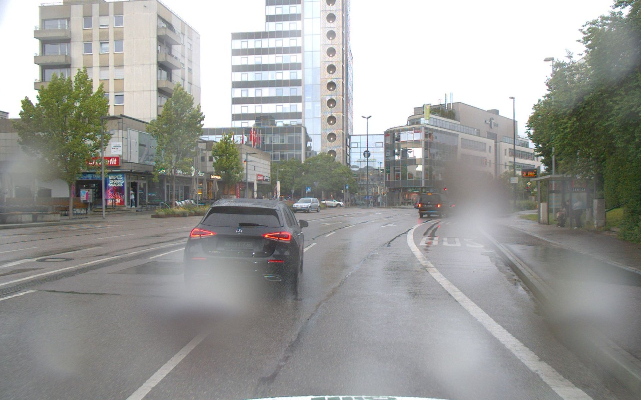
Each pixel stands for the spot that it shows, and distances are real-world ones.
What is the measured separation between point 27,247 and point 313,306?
34.1 feet

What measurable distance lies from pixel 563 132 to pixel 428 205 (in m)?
25.0

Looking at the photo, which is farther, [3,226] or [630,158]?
[3,226]

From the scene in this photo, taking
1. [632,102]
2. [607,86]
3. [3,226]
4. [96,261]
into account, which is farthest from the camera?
[3,226]

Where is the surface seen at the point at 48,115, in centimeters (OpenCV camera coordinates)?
(-1646, -460, 3205)

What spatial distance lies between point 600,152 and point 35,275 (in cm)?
2109

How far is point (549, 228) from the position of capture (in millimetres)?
27078

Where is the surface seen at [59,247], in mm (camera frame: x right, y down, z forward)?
(-7595, 1377, 15354)

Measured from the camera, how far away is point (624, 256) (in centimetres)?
1484

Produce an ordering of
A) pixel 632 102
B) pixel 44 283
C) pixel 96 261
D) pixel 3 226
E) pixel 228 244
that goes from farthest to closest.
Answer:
pixel 3 226
pixel 632 102
pixel 96 261
pixel 44 283
pixel 228 244

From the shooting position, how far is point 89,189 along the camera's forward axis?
1666 inches

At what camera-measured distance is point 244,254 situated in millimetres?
7439

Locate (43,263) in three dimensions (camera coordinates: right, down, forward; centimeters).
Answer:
(-601, 135, 1149)

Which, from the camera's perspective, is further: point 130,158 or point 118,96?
point 118,96

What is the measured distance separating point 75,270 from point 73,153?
2645 cm

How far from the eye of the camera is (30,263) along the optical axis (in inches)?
454

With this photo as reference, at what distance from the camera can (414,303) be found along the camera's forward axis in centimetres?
807

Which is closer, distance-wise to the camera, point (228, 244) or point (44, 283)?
point (228, 244)

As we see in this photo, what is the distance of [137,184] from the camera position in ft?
164

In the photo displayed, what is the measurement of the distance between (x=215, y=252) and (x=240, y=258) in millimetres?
344

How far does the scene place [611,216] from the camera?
2748 cm

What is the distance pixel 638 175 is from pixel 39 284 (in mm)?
17696

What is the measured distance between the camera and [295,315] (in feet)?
23.6
